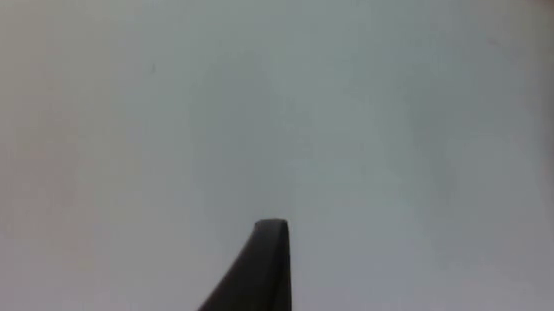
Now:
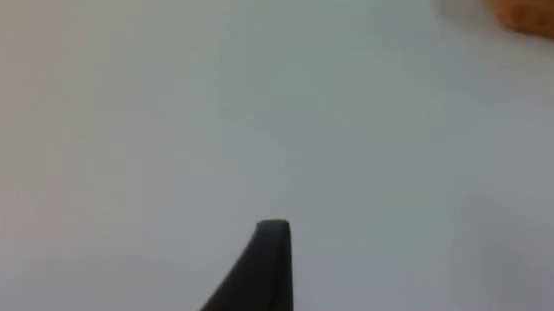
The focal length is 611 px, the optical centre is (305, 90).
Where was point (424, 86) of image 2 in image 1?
[413, 46]
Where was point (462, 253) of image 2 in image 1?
[434, 287]
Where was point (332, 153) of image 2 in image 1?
[291, 137]
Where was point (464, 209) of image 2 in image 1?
[443, 228]
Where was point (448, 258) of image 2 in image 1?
[418, 293]
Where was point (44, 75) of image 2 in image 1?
out of view
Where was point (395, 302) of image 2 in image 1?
out of view
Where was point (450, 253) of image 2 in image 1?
[421, 287]
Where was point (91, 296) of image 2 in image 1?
out of view
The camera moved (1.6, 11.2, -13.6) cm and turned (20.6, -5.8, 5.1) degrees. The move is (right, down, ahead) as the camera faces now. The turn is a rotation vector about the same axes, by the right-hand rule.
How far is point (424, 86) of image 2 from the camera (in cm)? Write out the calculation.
In image 1: (413, 46)
Lens distortion: small
Corrected for the turn = (413, 46) rotated by (-20.6, 5.8, -5.1) degrees = (490, 259)
Parallax in y = 259 - 86 = 173 px
Pixels from centre = 259 - 90 = 169 px
Depth = (focal length * move down - pixels from centre * move ahead) / parallax = (611 * 11.2 - 169 * (-13.6)) / 173 = (6843.2 - (-2298.4)) / 173 = 9141.6 / 173 = 52.8 cm
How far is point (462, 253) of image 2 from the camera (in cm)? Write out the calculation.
In image 1: (434, 287)
Lens distortion: small
Corrected for the turn = (434, 287) rotated by (-20.6, 5.8, -5.1) degrees = (570, 568)
Parallax in y = 568 - 253 = 315 px
Pixels from centre = 568 - 90 = 478 px
Depth = (focal length * move down - pixels from centre * move ahead) / parallax = (611 * 11.2 - 478 * (-13.6)) / 315 = (6843.2 - (-6500.8)) / 315 = 13344 / 315 = 42.4 cm
